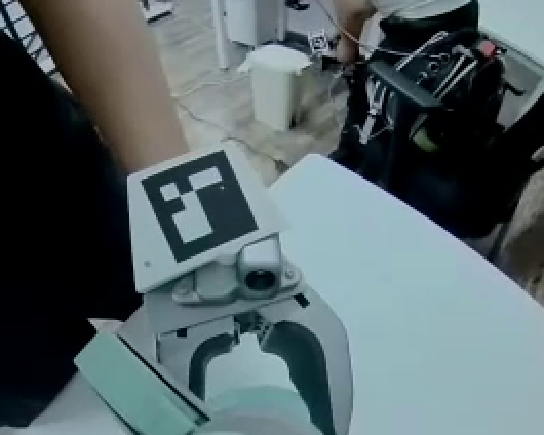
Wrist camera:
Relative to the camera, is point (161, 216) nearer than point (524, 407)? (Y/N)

Y

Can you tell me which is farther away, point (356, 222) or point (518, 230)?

As for point (356, 222) and point (518, 230), the farther away is point (518, 230).

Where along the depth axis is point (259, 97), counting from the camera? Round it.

By my estimate, point (259, 97) is 1.83 m from the camera.

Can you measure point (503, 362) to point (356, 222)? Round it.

The distance of point (503, 362) from point (356, 222) is about 0.30 m.

